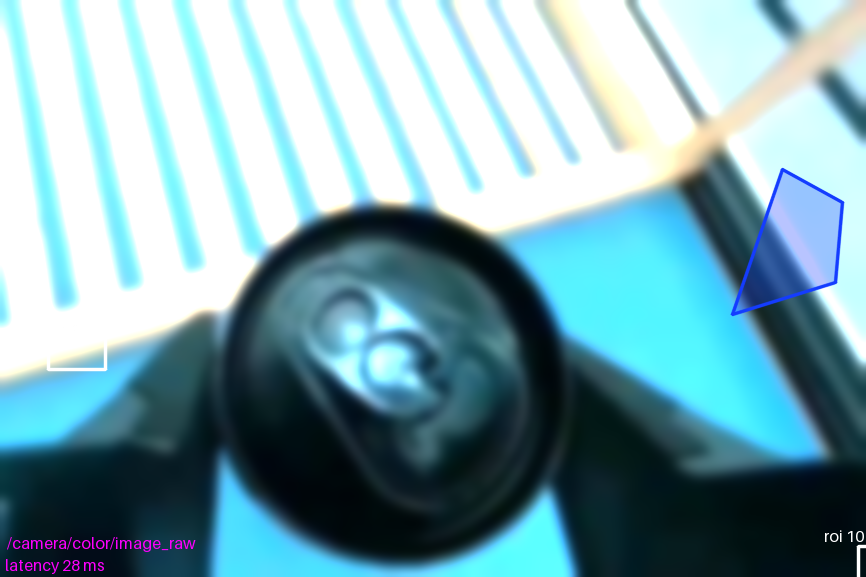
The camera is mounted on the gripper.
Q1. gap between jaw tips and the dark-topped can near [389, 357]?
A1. 1.9 cm

